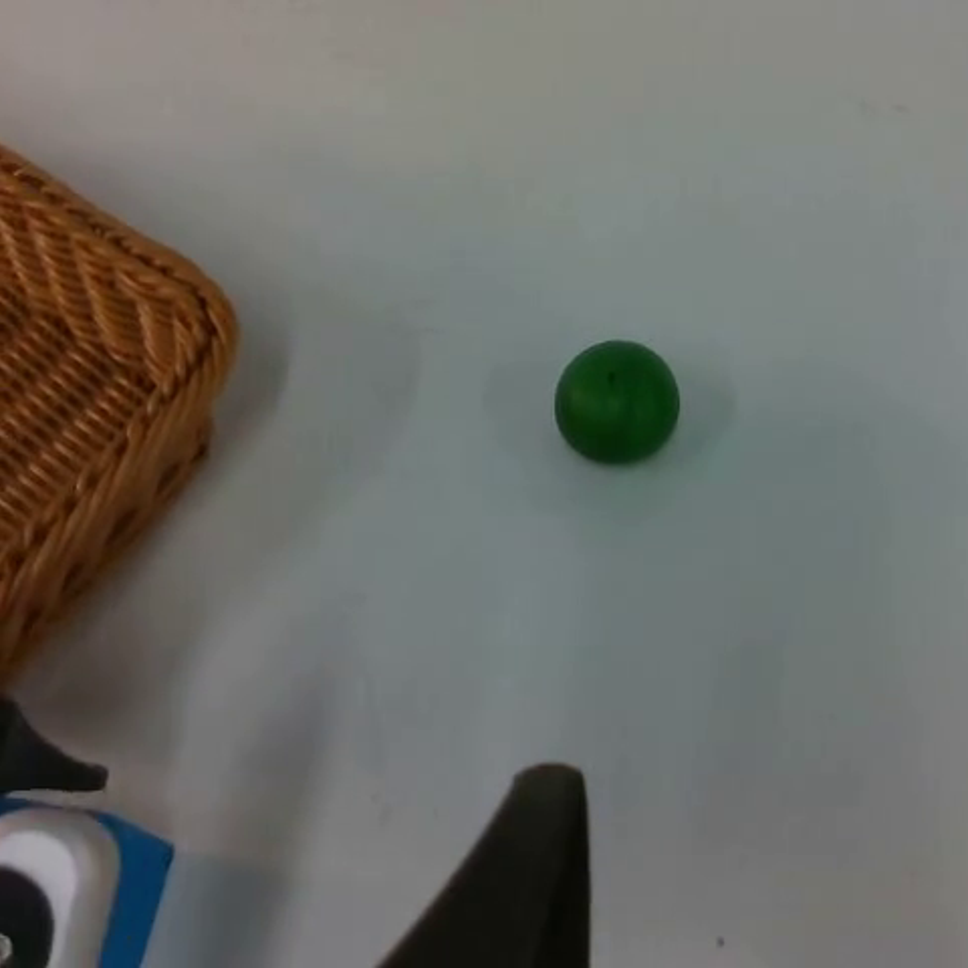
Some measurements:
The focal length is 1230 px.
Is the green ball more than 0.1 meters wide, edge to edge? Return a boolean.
False
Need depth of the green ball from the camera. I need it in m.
0.422
